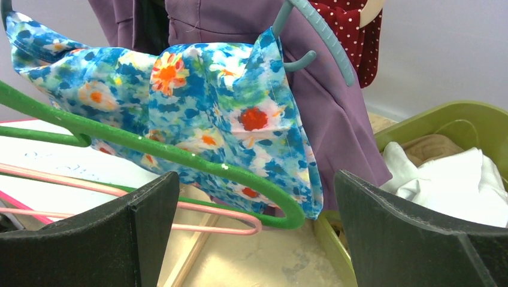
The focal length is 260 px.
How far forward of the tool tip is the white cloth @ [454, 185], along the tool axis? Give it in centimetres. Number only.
12.7

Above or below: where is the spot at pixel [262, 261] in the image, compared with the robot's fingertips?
below

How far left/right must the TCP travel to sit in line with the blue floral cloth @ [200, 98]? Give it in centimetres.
left: 5.2

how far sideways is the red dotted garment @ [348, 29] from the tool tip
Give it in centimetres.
right: 10.2

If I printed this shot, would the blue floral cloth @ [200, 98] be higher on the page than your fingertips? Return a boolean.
true

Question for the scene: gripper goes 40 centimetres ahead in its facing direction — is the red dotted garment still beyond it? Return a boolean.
false

